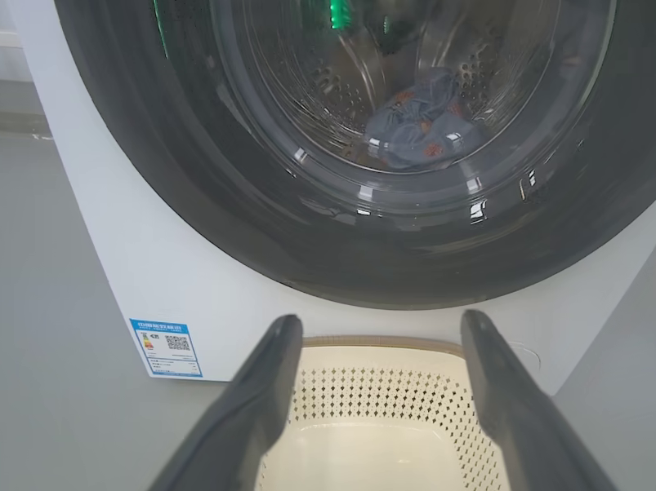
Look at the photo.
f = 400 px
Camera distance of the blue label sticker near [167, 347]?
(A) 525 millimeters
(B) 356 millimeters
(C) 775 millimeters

(A)

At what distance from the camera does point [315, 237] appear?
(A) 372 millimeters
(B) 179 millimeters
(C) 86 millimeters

(A)

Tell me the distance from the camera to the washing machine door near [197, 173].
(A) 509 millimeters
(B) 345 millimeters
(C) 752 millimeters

(B)

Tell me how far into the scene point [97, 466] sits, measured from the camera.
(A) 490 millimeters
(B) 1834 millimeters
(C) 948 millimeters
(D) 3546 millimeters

(A)

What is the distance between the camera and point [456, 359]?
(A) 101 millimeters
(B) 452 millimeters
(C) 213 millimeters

(B)

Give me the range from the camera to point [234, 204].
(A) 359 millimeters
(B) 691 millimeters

(A)

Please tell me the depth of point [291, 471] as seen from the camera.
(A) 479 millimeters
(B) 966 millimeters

(A)

